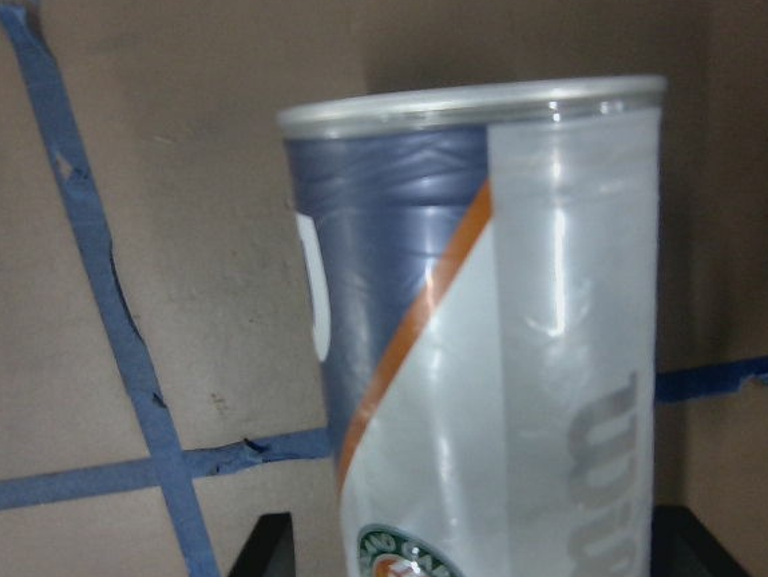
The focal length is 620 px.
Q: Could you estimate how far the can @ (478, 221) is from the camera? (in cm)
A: 10.5
